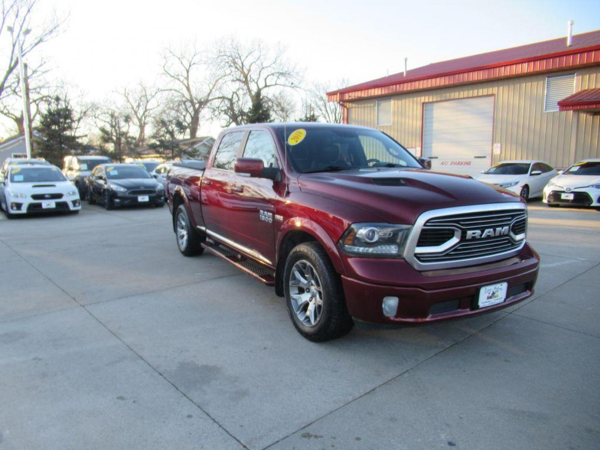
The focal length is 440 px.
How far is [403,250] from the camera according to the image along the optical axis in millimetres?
3102

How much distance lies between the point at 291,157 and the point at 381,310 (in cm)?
186

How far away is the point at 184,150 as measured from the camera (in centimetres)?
3522

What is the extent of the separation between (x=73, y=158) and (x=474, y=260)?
19.1 meters

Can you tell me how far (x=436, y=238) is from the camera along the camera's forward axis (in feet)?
10.4

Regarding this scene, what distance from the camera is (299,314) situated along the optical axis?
3855 millimetres

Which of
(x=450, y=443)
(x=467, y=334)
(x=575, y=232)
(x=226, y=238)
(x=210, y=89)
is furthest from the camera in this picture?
(x=210, y=89)

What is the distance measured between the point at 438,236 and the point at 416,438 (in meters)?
1.36

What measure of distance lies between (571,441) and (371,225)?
1.71m

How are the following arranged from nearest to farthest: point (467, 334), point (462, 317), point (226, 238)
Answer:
point (462, 317)
point (467, 334)
point (226, 238)

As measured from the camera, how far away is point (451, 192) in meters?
3.39

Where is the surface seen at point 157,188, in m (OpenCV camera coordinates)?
(-4.56, -1.17, 14.16)

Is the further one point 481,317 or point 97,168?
point 97,168

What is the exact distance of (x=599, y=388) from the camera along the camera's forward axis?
2996 mm

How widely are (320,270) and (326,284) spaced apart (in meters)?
0.13

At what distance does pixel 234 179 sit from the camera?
16.5ft

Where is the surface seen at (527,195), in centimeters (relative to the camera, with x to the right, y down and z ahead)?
(729, -96, 1418)

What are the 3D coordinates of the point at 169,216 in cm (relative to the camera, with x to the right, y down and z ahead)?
(-357, -23, 1212)

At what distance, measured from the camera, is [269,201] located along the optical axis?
4.27 meters

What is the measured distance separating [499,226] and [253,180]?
2.40 meters

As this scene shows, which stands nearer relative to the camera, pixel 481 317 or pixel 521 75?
pixel 481 317

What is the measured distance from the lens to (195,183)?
20.1 feet

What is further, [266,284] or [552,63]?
[552,63]
